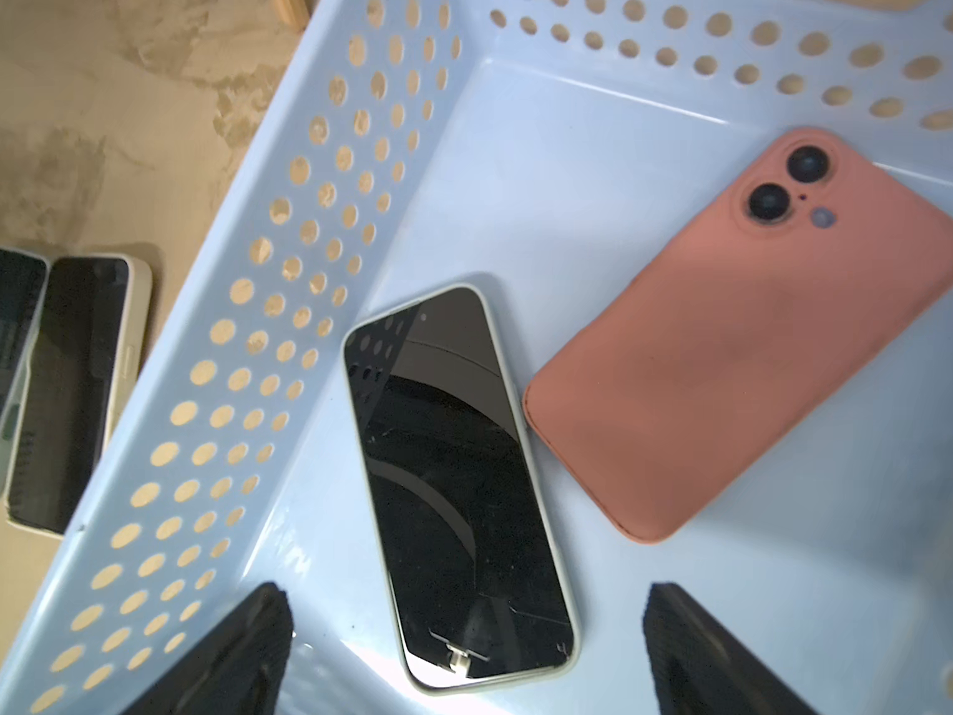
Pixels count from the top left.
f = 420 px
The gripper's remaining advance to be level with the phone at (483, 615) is 4.6 cm.
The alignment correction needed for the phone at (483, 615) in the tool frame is 0.6 cm right and 6.7 cm down.
